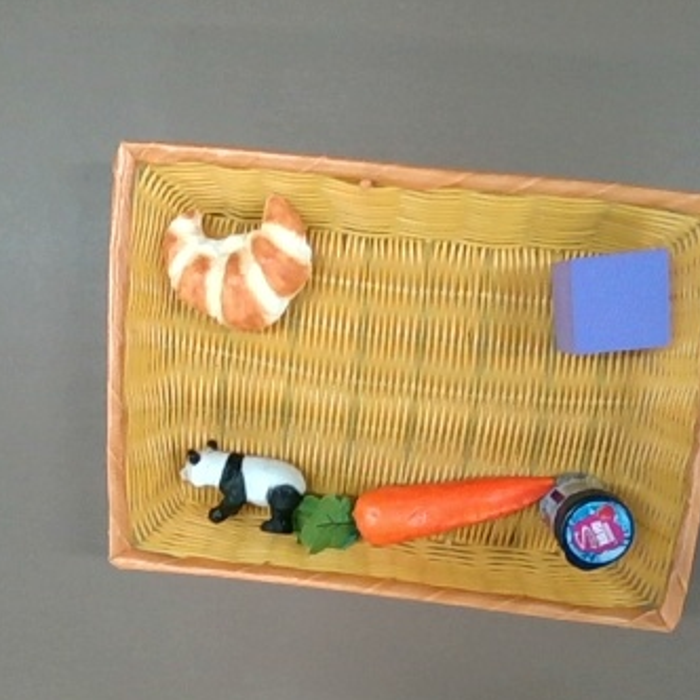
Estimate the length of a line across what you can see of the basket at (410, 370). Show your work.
True size ≈ 28.3 cm
Edge pixels: (386, 595), (428, 170)
Size in pixels = √((428 - 386)² + (595 - 170)²) = 427 px
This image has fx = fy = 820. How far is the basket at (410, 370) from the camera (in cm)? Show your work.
Depth = focal length × true size / size in pixels = 820 × 28.3 / 427 = 54.3 cm
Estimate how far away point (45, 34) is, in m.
0.579
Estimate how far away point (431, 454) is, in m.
0.604
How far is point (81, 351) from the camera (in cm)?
61.5
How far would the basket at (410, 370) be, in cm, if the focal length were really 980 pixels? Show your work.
Depth = focal length × true size / size in pixels = 980 × 28.3 / 427 = 65.0 cm
